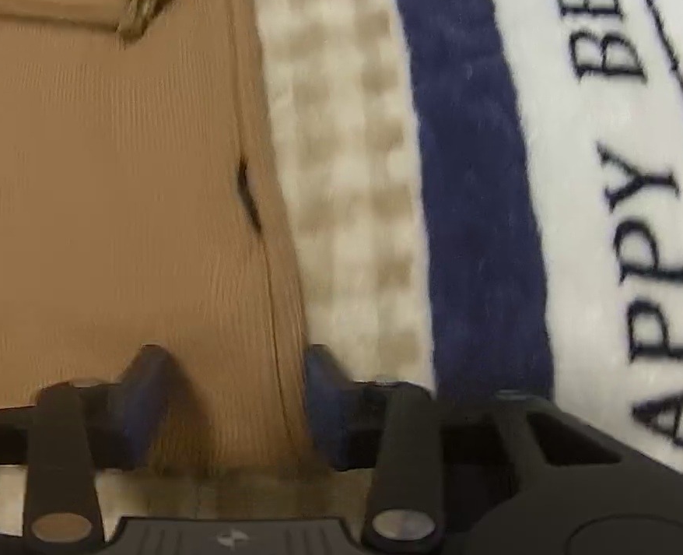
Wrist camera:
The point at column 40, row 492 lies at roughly 6.0 centimeters from the camera.
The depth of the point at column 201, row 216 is 17.5 centimeters.
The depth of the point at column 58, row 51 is 20.3 centimeters.
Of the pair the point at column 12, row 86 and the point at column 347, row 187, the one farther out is the point at column 12, row 86.
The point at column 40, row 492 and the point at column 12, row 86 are 20.5 centimeters apart.
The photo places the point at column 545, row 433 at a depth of 8.5 centimeters.
